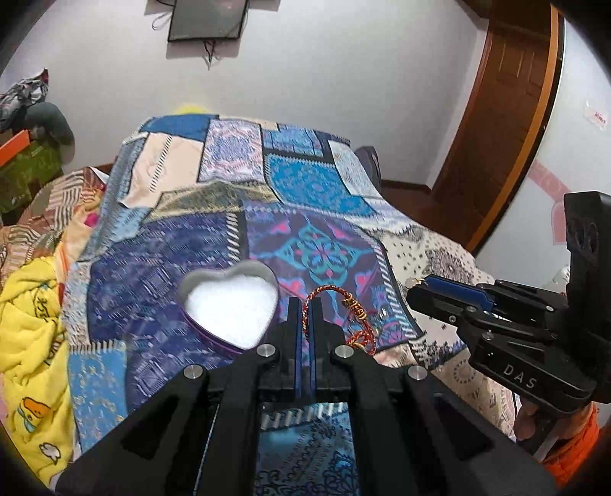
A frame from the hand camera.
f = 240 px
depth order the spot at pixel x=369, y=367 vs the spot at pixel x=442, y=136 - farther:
the spot at pixel x=442, y=136
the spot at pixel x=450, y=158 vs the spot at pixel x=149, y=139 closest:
the spot at pixel x=149, y=139
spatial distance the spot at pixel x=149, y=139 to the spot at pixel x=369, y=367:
0.671 m
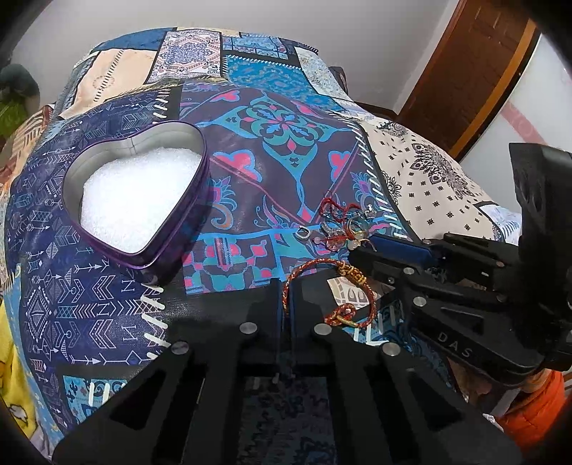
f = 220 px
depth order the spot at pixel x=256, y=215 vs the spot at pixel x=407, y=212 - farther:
the spot at pixel x=407, y=212
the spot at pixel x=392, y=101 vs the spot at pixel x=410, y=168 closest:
the spot at pixel x=410, y=168
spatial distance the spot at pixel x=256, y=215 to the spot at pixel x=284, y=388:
0.109 m
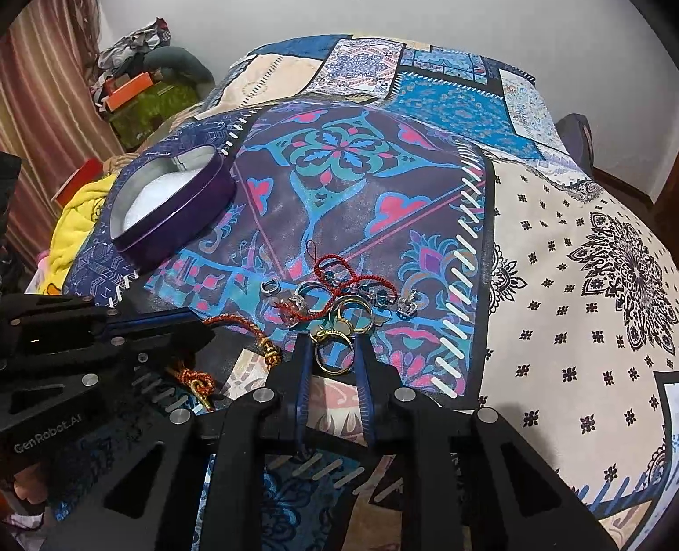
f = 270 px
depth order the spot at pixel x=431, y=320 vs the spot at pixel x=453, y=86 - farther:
the spot at pixel x=453, y=86
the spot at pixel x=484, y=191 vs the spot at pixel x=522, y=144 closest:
the spot at pixel x=484, y=191
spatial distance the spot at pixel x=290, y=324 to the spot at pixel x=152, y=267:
0.108 m
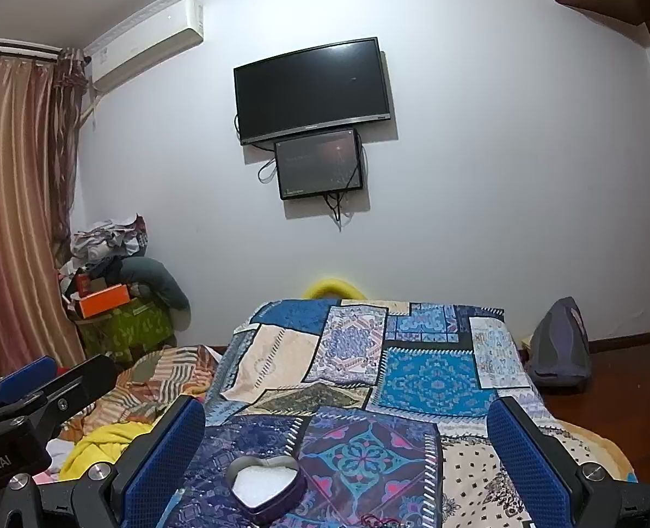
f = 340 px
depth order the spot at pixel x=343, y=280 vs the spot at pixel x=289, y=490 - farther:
the spot at pixel x=343, y=280
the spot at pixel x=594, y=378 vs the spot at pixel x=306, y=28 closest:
the spot at pixel x=594, y=378
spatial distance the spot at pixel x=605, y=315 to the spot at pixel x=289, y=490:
1.926 m
